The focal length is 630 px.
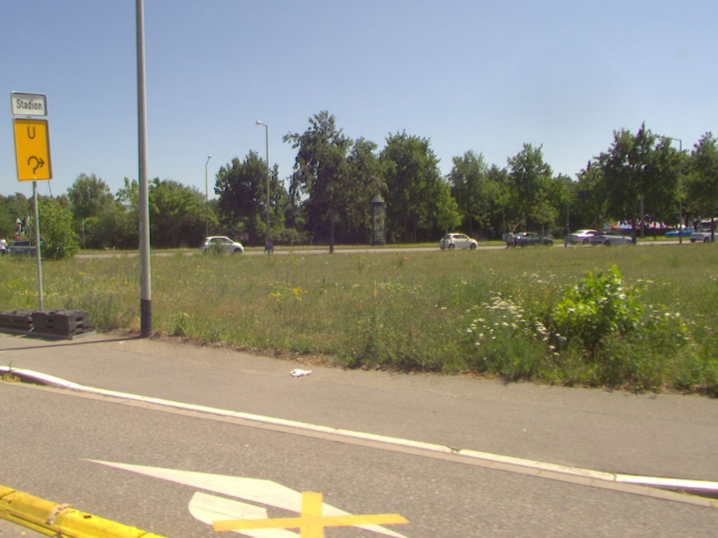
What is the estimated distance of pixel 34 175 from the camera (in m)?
8.87

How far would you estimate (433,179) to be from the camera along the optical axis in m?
76.8

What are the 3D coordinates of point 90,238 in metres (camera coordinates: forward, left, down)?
(72.22, 32.35, -3.47)

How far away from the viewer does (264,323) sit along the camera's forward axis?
31.0ft

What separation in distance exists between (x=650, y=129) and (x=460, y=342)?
57555 millimetres

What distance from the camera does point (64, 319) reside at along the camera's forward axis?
8731mm

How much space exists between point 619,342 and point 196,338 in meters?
5.17

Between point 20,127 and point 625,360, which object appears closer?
point 625,360

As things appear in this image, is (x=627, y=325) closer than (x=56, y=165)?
Yes

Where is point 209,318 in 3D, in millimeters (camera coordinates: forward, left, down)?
(9297, 2256, 712)

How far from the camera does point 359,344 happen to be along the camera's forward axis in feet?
25.3

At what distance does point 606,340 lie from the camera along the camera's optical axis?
22.7ft

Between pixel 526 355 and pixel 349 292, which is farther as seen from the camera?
pixel 349 292

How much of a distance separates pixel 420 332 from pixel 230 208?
66239mm

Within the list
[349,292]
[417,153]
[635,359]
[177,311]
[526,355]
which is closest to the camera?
[635,359]

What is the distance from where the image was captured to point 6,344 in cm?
814

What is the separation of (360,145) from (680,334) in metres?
42.9

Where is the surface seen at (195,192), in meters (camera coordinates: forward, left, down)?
(75.26, 20.26, -9.06)

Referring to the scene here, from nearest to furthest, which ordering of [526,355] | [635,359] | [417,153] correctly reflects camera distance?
[635,359], [526,355], [417,153]

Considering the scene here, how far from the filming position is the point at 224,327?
889 cm

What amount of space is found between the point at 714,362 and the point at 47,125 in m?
9.04

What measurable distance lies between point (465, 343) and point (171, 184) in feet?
231

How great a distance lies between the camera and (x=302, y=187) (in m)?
47.8
